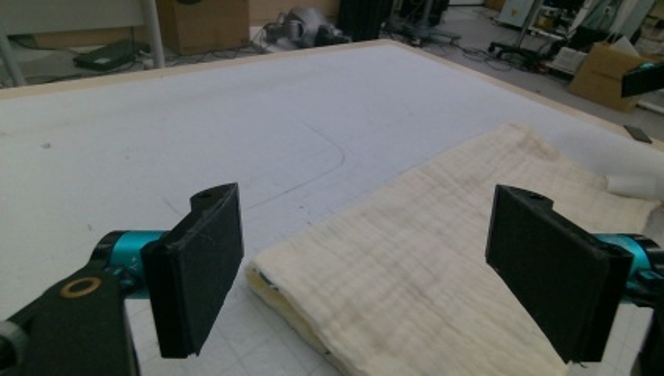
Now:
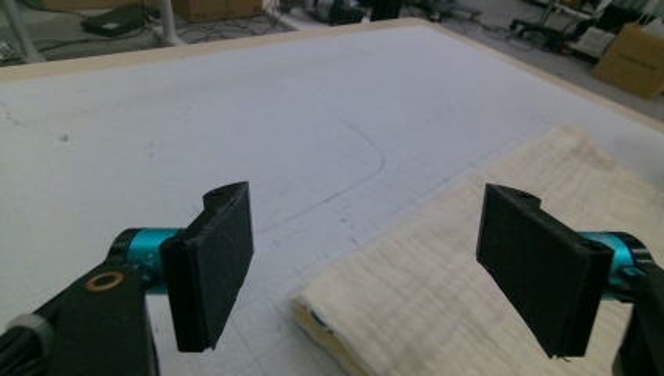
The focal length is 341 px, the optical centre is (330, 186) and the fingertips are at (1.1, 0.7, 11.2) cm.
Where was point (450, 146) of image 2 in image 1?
[405, 144]
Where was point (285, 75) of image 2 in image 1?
[257, 90]
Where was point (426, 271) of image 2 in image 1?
[370, 242]
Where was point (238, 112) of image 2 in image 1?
[211, 121]
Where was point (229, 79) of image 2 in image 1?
[204, 94]
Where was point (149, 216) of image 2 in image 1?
[123, 209]
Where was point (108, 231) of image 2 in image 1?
[85, 220]
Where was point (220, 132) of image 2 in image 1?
[192, 138]
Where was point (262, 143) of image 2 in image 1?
[231, 146]
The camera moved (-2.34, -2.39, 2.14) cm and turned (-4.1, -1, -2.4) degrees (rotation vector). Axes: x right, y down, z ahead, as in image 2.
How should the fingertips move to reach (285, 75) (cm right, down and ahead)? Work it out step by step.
Same point in image 1: (257, 90)
Lens distortion: small
With the camera's turn undone = (257, 90) rotated by (4.1, 1, 2.4) degrees = (266, 61)
Shift in x = 266 - 285 = -19 px
Pixels from centre = 266 - 330 = -64 px
Depth = (focal length * move right - pixels from centre * move ahead) / shift = (341 * (-2.34) - (-64) * 2.14) / (-19) = (-797.94 - (-136.96)) / (-19) = -660.98 / (-19) = 34.8 cm
Right of the camera = (x - centre x) * depth / focal length = (285 - 330) * 34.8 / 341 = -4.6 cm
Down from the camera = (y - centre y) * depth / focal length = (75 - 186) * 34.8 / 341 = -11.3 cm
From the fingertips = (right, down, depth) - fingertips = (-4.6, -11.3, 34.8) - (1.1, 0.7, 11.2) = (-5.7, -12.0, 23.6) cm
Is that point where the fingertips would close? no
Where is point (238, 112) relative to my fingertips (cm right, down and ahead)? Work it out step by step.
Same point in image 1: (211, 121)
Lens distortion: small
With the camera's turn undone = (211, 121) rotated by (4.1, 1, 2.4) degrees = (219, 91)
Shift in y = 91 - 112 = -21 px
Pixels from centre = 91 - 186 = -95 px
Depth = (focal length * move down - pixels from centre * move ahead) / shift = (341 * (-2.39) - (-95) * 2.14) / (-21) = (-814.99 - (-203.3)) / (-21) = -611.69 / (-21) = 29.1 cm
Right of the camera = (x - centre x) * depth / focal length = (238 - 330) * 29.1 / 341 = -7.9 cm
Down from the camera = (y - centre y) * depth / focal length = (112 - 186) * 29.1 / 341 = -6.3 cm
From the fingertips = (right, down, depth) - fingertips = (-7.9, -6.3, 29.1) - (1.1, 0.7, 11.2) = (-9.0, -7.0, 17.9) cm
Is that point where the fingertips would close? no
